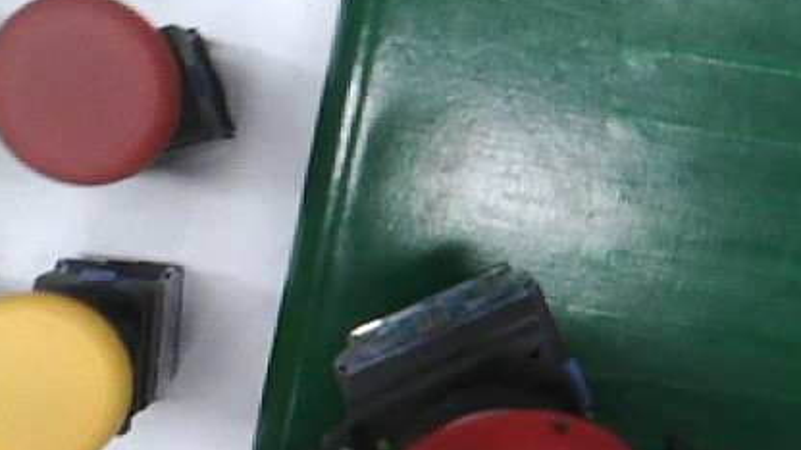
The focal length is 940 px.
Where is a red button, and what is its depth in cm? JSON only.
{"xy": [81, 81], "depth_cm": 19.0}
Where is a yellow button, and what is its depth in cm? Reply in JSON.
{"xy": [35, 370], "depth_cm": 19.7}
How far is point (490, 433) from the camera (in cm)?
10.8
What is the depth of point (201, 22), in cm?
26.1
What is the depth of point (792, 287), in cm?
22.1
